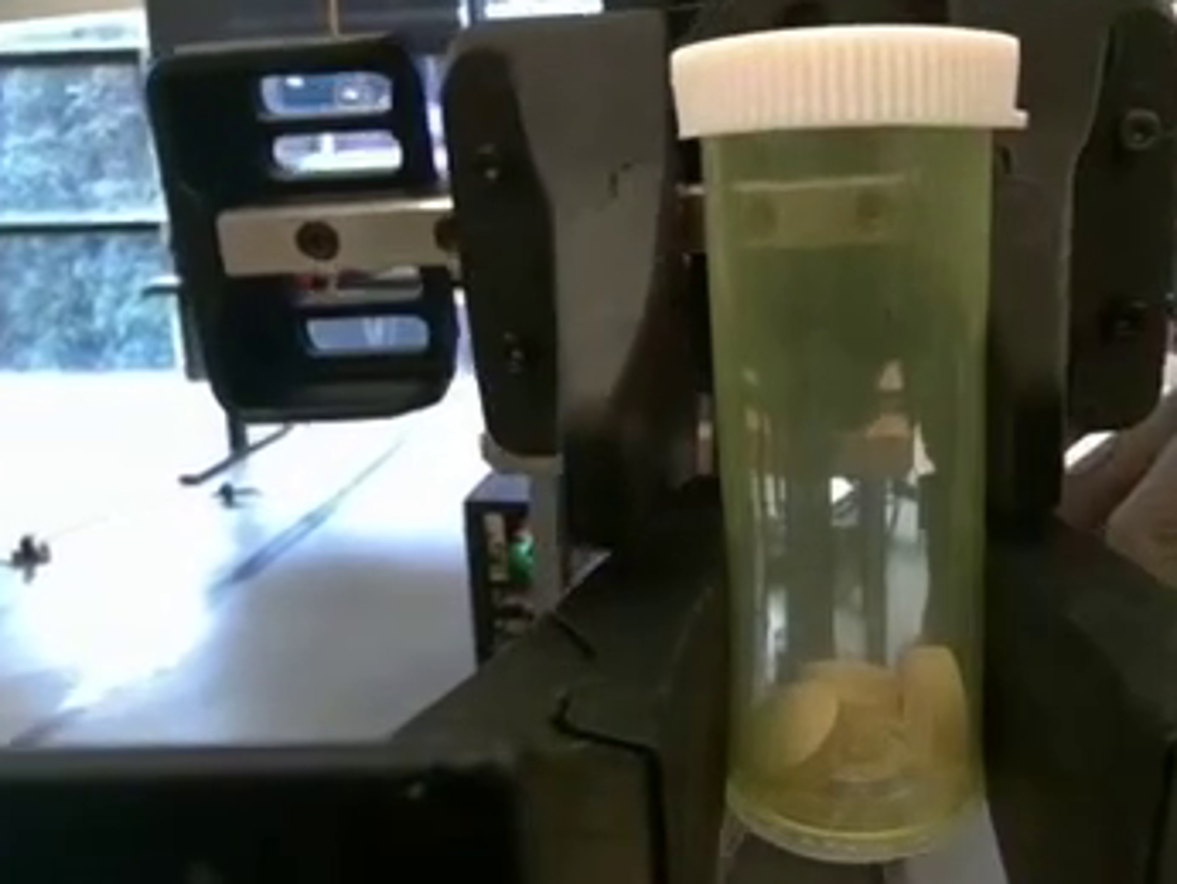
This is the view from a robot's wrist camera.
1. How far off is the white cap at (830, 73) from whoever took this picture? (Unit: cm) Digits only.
8
